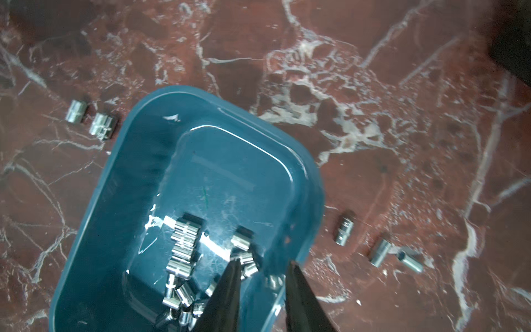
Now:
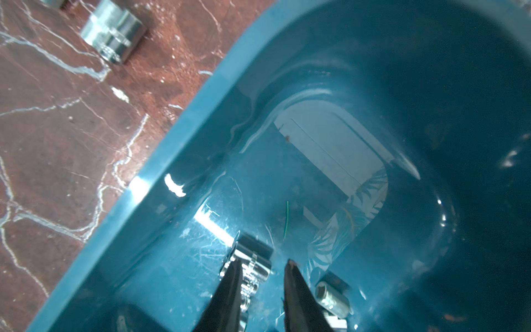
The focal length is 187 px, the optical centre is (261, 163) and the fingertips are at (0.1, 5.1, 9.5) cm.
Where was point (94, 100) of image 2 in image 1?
[98, 160]
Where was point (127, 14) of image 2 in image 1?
[106, 117]
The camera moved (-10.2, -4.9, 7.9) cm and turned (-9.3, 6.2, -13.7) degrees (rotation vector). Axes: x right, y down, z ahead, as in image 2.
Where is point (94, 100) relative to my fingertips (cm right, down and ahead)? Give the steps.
Match in image 1: (98, 160)
Lens distortion: small
Corrected for the turn = (98, 160) rotated by (9.3, -6.2, 13.7) degrees = (62, 80)
Disparity in x = 62 − 94 = -32 px
Pixels from centre = 62 − 261 = -199 px
Depth = (focal length × move right − pixels from centre × move ahead) / disparity = (187 × (-10.2) − (-199) × 7.9) / (-32) = (-1907.4 − (-1572.1)) / (-32) = -335.3 / (-32) = 10.5 cm
Right of the camera ≈ -9.4 cm
Down from the camera ≈ -3.3 cm
From the fingertips = (right, down, depth) − fingertips = (-9.4, -3.3, 10.5) − (0.1, 5.1, 9.5) = (-9.5, -8.4, 1.0) cm
Between the fingers? no
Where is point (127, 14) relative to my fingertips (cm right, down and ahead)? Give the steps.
Match in image 1: (106, 117)
Lens distortion: small
Corrected for the turn = (106, 117) rotated by (9.3, -6.2, 13.7) degrees = (77, 30)
Disparity in x = 77 − 127 = -50 px
Pixels from centre = 77 − 261 = -184 px
Depth = (focal length × move right − pixels from centre × move ahead) / disparity = (187 × (-10.2) − (-184) × 7.9) / (-50) = (-1907.4 − (-1453.6)) / (-50) = -453.8 / (-50) = 9.1 cm
Right of the camera ≈ -6.5 cm
Down from the camera ≈ -6.8 cm
From the fingertips = (right, down, depth) − fingertips = (-6.5, -6.8, 9.1) − (0.1, 5.1, 9.5) = (-6.6, -11.9, -0.4) cm
Between the fingers? no
